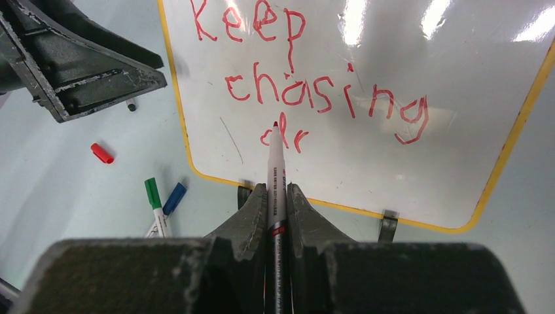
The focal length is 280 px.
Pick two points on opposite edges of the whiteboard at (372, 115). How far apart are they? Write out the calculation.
Physical size ~ 30.1 cm
Edges: (182, 115), (526, 115)
Size in pixels = 526 - 182 = 344 px
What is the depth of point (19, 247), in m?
0.398
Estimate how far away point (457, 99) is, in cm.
21.2
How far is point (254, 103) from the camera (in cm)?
27.0
